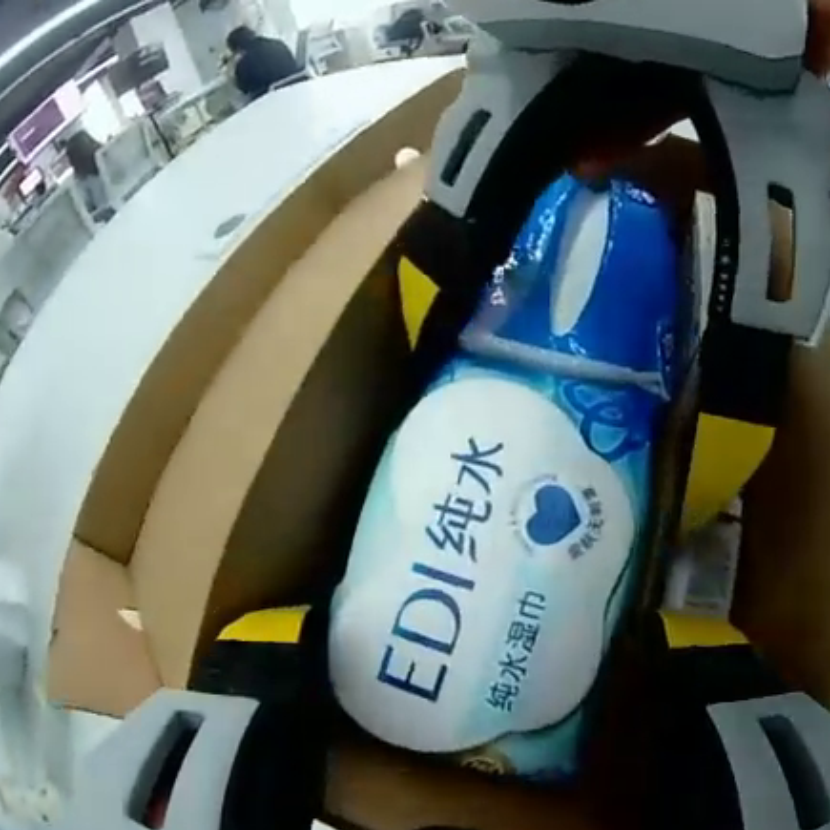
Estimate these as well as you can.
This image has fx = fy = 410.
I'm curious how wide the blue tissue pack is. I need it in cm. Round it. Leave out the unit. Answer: 8
